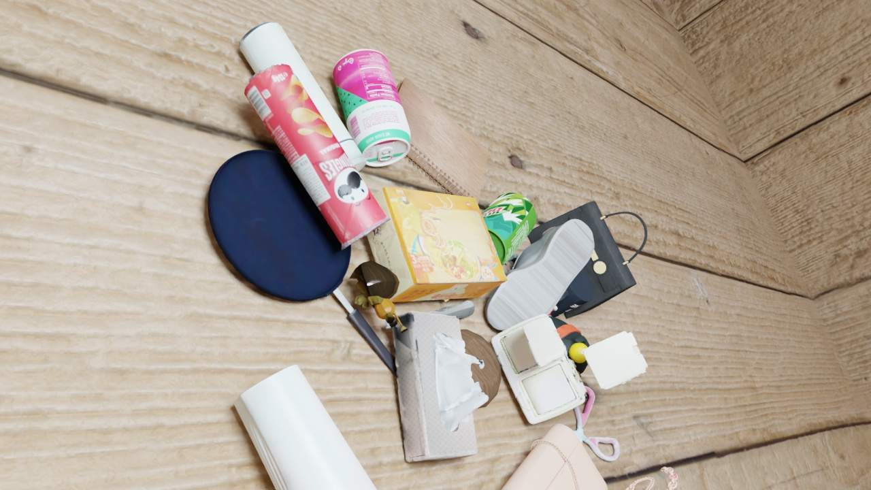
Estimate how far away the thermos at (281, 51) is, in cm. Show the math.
Edges: (263, 23), (358, 170)
True size parallel to the image plane ≈ 24.0 cm
Apparent size = sqrt((358 - 263)^2 + (170 - 23)^2) = 175 px
Focal length ≈ 620 px
Distance from the camera = focal length * true size / apparent size = 620 * 24.0 / 175 = 85.0 cm
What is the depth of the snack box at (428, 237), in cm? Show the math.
Edges: (368, 243), (493, 243)
True size parallel to the image plane ≈ 17.9 cm
Apparent size = 493 - 368 = 125 px
Distance from the camera = focal length * true size / apparent size = 620 * 17.9 / 125 = 88.8 cm
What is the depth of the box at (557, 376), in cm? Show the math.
Edges: (510, 388), (631, 332)
True size parallel to the image plane ≈ 18.7 cm
Apparent size = sqrt((631 - 510)^2 + (388 - 332)^2) = 133 px
Distance from the camera = focal length * true size / apparent size = 620 * 18.7 / 133 = 87.2 cm
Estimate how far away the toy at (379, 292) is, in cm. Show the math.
Edges: (359, 265), (406, 330)
True size parallel to the image plane ≈ 10.0 cm
Apparent size = sqrt((406 - 359)^2 + (330 - 265)^2) = 80 px
Distance from the camera = focal length * true size / apparent size = 620 * 10.0 / 80 = 77.5 cm
